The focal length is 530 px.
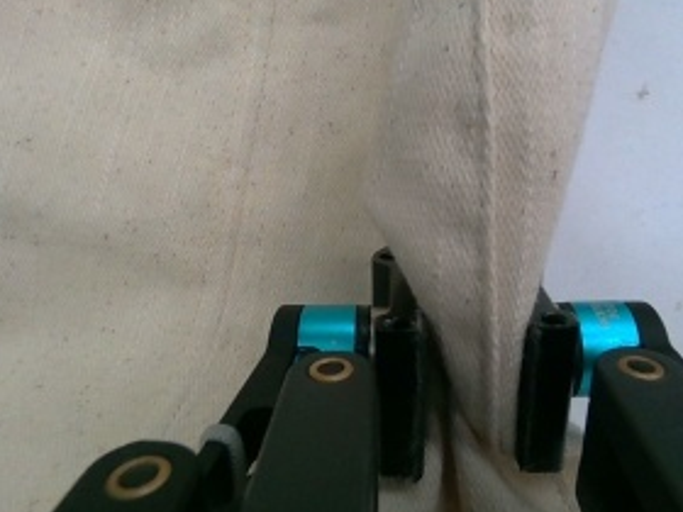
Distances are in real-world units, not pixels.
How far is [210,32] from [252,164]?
6.2cm

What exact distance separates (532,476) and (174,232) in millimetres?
113

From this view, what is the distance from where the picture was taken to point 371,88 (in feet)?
0.540

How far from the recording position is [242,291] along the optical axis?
0.464 ft

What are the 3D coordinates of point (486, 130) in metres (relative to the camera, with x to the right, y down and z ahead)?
(0.020, -0.017, 0.071)

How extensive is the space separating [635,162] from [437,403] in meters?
0.091

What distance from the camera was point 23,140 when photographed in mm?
183

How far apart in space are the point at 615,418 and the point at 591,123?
10.6cm

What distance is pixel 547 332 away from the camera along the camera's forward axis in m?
0.075

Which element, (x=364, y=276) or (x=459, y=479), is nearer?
(x=459, y=479)

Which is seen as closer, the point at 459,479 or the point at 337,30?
the point at 459,479

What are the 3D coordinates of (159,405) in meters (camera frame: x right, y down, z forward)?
(-0.043, 0.036, 0.132)

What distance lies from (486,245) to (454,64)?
2.5cm

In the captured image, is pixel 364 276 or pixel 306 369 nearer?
pixel 306 369

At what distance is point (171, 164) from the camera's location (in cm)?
16.6

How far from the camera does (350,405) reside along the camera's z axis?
0.213ft

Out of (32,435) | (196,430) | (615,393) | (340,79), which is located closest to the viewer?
(615,393)

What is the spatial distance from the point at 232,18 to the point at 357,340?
0.492 feet

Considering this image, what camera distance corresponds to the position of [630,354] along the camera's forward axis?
6.9 centimetres

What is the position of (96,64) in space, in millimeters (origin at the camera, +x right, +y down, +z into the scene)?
(-84, -66, 193)

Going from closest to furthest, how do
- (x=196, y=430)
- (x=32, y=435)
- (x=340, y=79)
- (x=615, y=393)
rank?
1. (x=615, y=393)
2. (x=196, y=430)
3. (x=32, y=435)
4. (x=340, y=79)

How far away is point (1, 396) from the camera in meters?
0.142

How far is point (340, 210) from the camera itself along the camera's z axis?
14.7 cm
